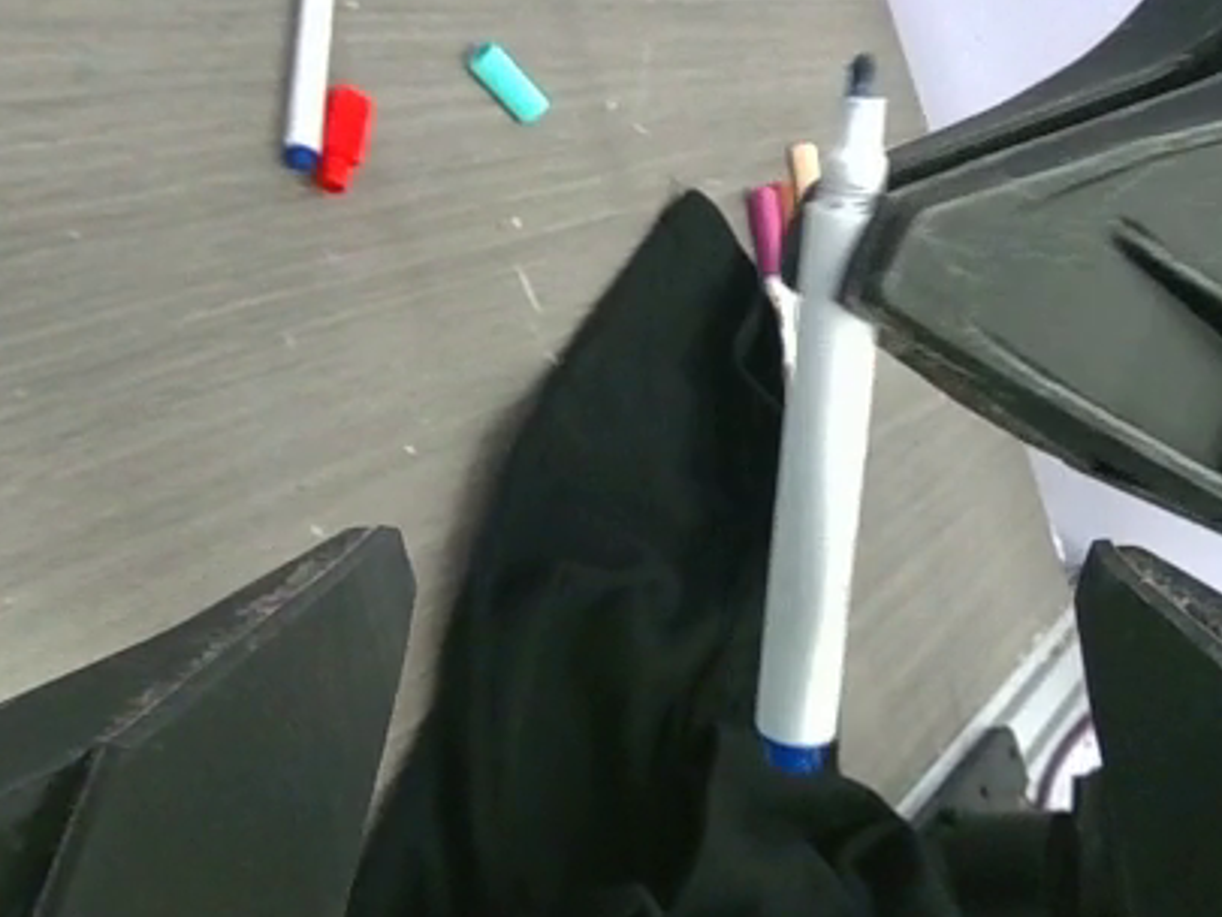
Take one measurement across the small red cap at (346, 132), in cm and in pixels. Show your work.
Actual span: about 3.4 cm
Endpoints: (339, 192), (352, 87)
Span in pixels = sqrt((352 - 339)^2 + (192 - 87)^2) = 106 px
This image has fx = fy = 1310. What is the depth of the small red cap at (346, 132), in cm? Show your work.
Depth = focal length * actual span / span in pixels = 1310 * 3.4 / 106 = 42.0 cm
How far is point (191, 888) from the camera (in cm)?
9.0
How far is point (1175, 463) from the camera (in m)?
0.162
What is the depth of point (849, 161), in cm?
14.0
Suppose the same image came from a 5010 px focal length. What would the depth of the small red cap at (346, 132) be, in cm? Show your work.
Depth = focal length * actual span / span in pixels = 5010 * 3.4 / 106 = 160.7 cm
